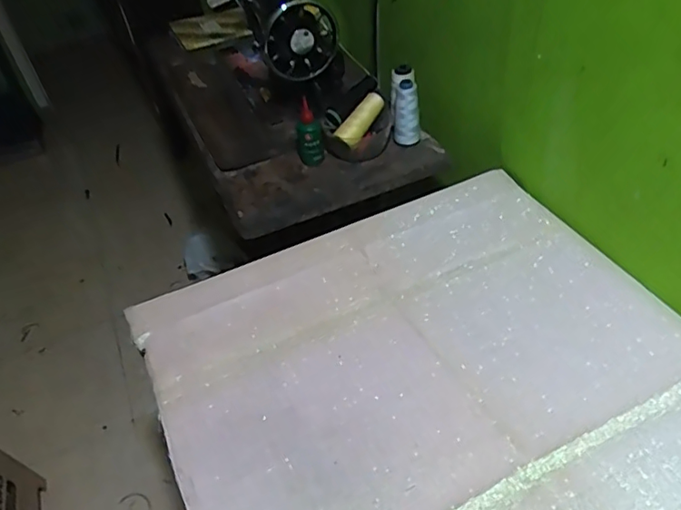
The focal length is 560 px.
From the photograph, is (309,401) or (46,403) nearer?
(309,401)

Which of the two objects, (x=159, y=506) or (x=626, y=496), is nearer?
(x=626, y=496)

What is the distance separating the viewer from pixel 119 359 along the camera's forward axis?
1.745 m

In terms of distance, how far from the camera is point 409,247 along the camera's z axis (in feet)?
2.661

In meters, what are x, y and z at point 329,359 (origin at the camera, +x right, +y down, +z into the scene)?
(-0.014, 0.129, 0.691)

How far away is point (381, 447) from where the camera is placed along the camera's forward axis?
59.8 cm

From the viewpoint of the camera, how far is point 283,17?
0.967 metres

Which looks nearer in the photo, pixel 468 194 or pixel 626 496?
pixel 626 496

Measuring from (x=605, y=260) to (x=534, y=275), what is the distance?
0.333ft

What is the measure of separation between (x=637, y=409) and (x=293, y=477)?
0.373 metres

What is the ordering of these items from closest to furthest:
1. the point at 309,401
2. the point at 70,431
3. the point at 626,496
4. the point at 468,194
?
the point at 626,496 → the point at 309,401 → the point at 468,194 → the point at 70,431

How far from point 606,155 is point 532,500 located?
441mm

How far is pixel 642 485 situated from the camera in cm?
54.5

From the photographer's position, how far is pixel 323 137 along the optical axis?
991mm

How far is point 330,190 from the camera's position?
3.169 ft

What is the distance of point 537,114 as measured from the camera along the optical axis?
33.09 inches

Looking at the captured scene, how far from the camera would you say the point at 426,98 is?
1036 mm

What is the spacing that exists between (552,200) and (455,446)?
0.442 m

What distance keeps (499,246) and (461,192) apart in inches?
5.11

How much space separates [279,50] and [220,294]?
0.484 metres

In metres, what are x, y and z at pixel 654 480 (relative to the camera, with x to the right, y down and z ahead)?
(0.306, 0.220, 0.547)

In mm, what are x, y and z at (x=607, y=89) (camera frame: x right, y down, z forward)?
(334, -207, 702)

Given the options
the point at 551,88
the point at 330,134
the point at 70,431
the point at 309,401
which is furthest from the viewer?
the point at 70,431
